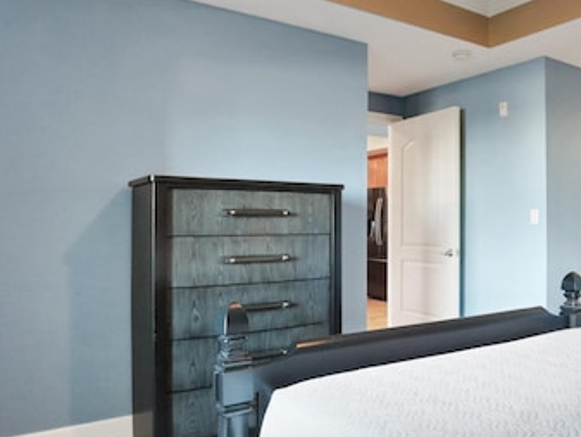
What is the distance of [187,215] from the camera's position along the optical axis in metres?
2.49

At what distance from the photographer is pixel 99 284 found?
279cm

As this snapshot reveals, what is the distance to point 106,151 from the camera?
2.82m

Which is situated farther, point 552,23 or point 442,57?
point 442,57

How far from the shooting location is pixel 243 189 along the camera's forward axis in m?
2.60

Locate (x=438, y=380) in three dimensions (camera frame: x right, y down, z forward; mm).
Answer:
(361, 396, 1264)

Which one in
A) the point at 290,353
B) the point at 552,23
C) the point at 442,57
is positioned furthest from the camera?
the point at 442,57

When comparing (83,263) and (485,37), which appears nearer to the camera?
(83,263)

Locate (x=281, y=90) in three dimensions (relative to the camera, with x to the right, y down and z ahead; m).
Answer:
(-0.03, -0.75, 3.24)

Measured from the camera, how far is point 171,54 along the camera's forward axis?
2967 mm

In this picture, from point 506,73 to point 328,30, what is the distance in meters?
1.47

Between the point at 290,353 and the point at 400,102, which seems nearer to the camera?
the point at 290,353

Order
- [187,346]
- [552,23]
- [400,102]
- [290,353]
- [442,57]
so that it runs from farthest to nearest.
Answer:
[400,102] → [442,57] → [552,23] → [187,346] → [290,353]

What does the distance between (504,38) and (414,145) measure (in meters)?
1.40

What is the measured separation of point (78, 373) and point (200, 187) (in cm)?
107

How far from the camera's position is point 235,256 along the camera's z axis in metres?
2.57

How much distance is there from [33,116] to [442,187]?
9.43 feet

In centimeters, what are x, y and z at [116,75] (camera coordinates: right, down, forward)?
(-82, -70, 285)

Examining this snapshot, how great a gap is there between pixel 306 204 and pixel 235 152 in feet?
1.96

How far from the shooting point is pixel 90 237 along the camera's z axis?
278cm

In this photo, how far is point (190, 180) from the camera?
248cm

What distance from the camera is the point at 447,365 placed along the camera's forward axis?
1.40 meters

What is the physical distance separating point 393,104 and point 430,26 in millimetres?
1754
